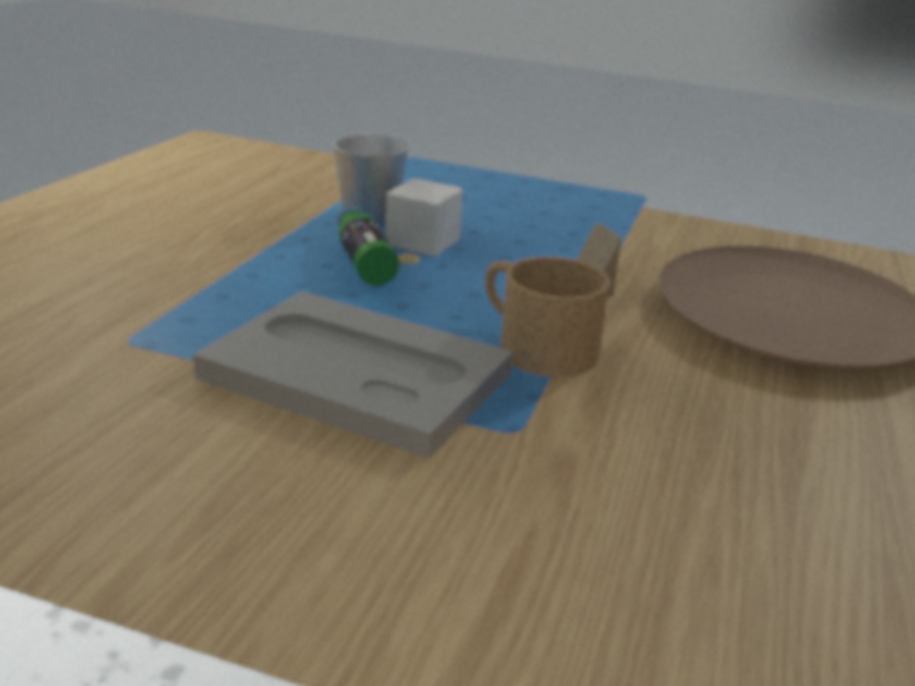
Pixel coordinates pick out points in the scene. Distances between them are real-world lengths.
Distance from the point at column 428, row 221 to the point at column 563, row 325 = 27.4 centimetres
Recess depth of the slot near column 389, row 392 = 0.4 centimetres
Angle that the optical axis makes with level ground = 28 deg
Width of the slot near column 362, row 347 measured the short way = 4.5 centimetres
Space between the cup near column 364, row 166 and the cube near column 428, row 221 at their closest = 1.8 centimetres
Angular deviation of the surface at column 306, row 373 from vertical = 90 deg
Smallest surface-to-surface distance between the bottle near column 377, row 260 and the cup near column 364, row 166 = 2.3 centimetres
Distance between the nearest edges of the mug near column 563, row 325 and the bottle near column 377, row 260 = 10.5 centimetres
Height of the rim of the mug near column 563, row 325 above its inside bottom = 6.7 centimetres
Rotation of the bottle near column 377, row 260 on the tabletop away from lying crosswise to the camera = 72 deg
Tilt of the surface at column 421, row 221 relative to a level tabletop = 90 deg
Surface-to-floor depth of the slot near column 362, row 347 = 0.9 centimetres
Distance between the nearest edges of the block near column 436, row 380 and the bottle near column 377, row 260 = 7.2 centimetres
